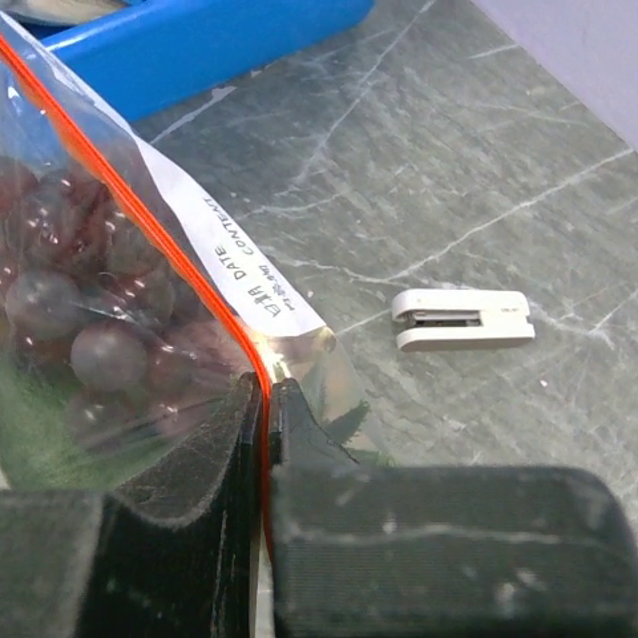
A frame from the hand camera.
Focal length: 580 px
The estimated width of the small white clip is 42 mm.
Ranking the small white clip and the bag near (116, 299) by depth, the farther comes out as the small white clip.
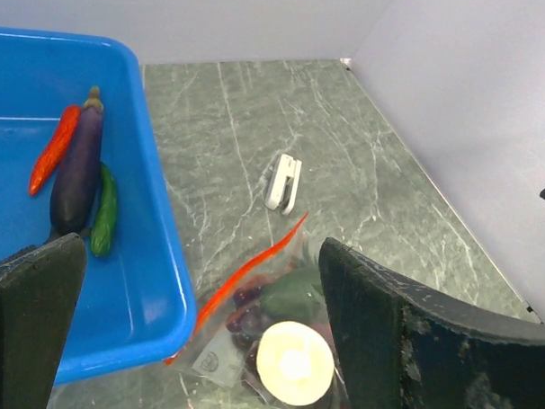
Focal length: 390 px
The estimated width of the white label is 50 mm.
